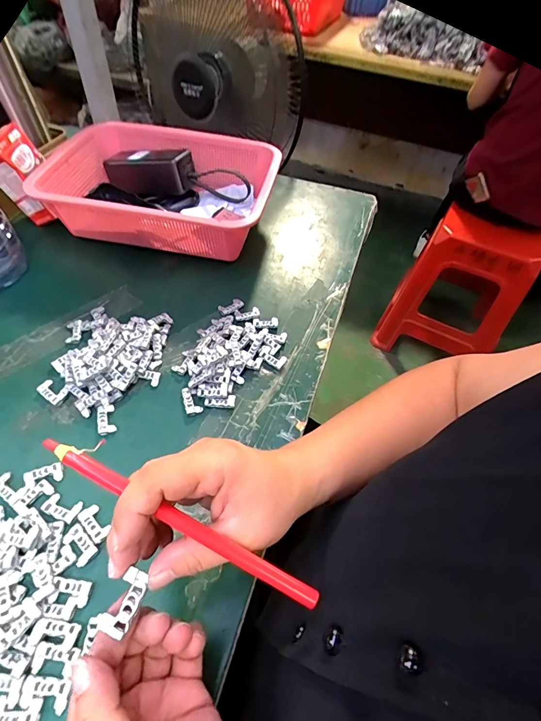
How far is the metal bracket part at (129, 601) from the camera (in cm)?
19.3
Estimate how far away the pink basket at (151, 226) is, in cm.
53.8
